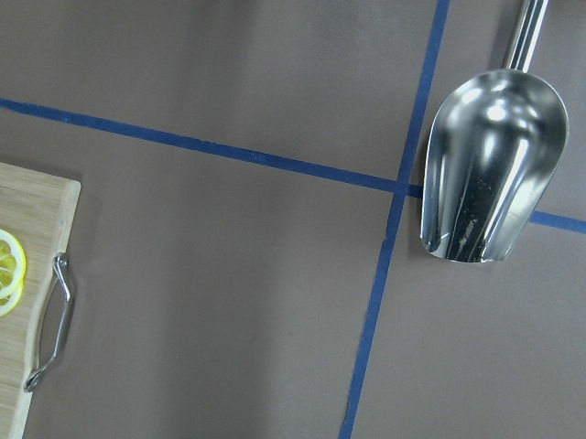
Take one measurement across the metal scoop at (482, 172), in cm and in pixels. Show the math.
True span ≈ 19.8 cm
Endpoints: (448, 258), (538, 33)
Span in the image = sqrt((538 - 448)^2 + (258 - 33)^2) = 242 px
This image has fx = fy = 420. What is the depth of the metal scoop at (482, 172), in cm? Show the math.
Depth = focal length * true span / span in the image = 420 * 19.8 / 242 = 34.4 cm
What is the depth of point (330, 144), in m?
0.351
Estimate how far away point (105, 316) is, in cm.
35.8
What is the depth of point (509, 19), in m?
0.345
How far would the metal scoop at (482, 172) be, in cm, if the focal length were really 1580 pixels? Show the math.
Depth = focal length * true span / span in the image = 1580 * 19.8 / 242 = 129.3 cm
